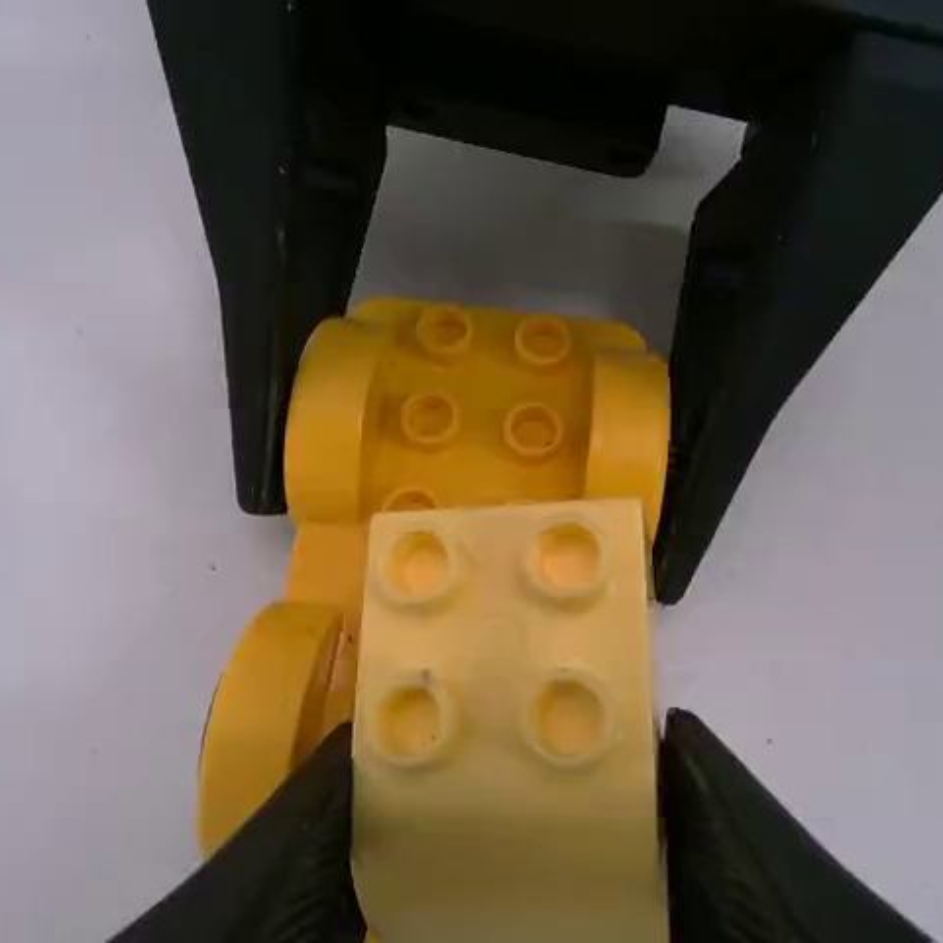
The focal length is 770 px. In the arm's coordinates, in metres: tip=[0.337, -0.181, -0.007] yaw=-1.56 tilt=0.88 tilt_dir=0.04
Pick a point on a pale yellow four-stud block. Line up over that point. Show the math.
Pale yellow four-stud block: pixel (503, 637)
Where the gripper would land: (515, 757)
Offset right in the image ≈ -0.001 m
Offset up in the image ≈ 0.011 m
Image right, in the arm's axes = (cos(yaw), sin(yaw)) = (cos(-1.56), sin(-1.56)) = (0.011, -1.000)
Image up, in the arm's axes = (-sin(yaw), cos(yaw)) = (1.000, 0.011)
Move = offset right · image right + offset up · image up = -0.001 · (0.011, -1.000) + 0.011 · (1.000, 0.011) = (0.011, 0.001) m
Goal = tip + move = (0.337, -0.181) + (0.011, 0.001) = (0.348, -0.180) m
Distance to move = √(0.011² + 0.001²) = 0.011 m
Lined up before the move (within 0.02 m)? 0.011 < 0.02, so yes
